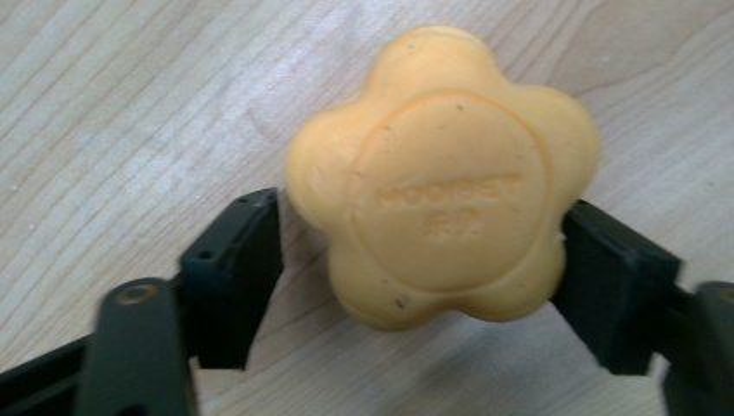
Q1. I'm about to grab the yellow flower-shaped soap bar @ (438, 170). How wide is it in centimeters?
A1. 5.3

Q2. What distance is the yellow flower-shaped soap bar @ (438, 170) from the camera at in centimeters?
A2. 5.9

